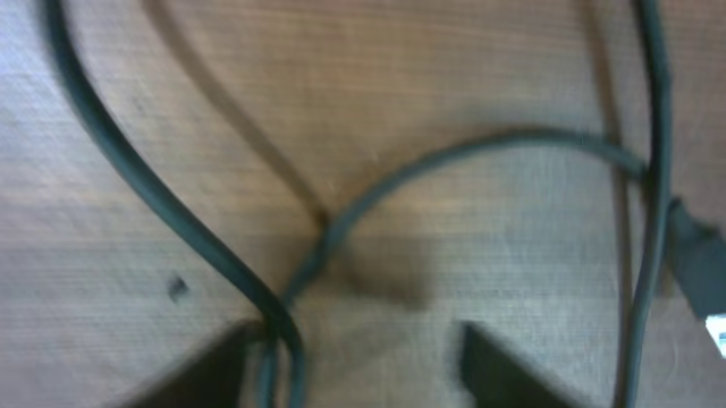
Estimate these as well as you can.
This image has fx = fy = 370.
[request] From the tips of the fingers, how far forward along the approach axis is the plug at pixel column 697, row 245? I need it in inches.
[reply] about 0.8 in
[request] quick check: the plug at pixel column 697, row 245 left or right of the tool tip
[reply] right
